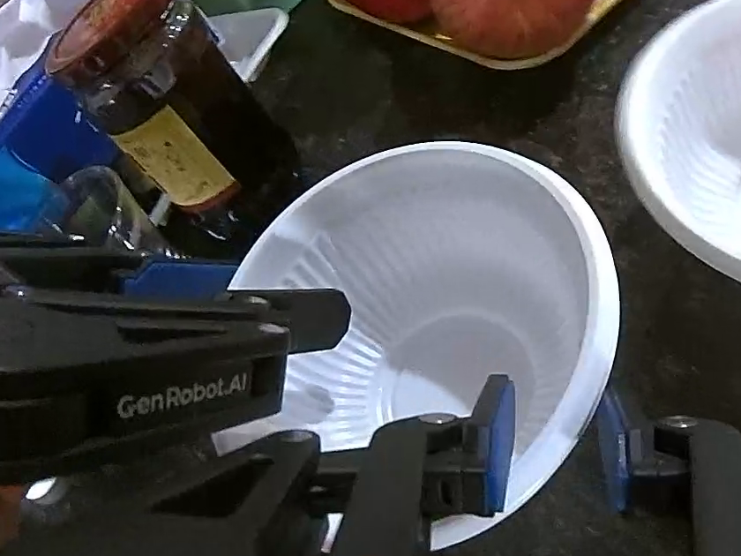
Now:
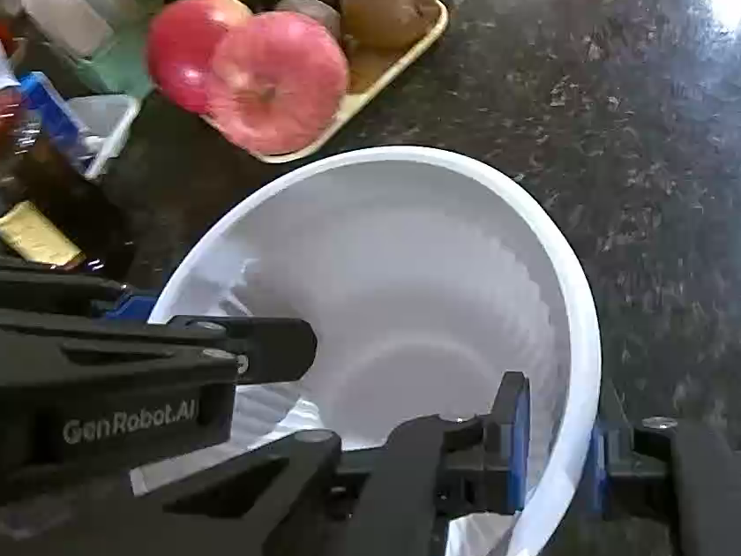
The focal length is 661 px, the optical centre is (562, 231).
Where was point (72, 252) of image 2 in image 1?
[225, 182]
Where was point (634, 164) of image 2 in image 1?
out of view
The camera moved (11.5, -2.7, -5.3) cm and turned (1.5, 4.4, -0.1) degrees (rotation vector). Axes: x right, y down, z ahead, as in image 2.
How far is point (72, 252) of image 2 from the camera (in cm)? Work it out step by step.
Same point in image 1: (225, 182)
Lens distortion: too large to triangulate
Depth ~ 30.0 cm
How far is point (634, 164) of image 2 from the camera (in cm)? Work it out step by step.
Same point in image 1: out of view, so can't triangulate
Depth ~ 32.5 cm
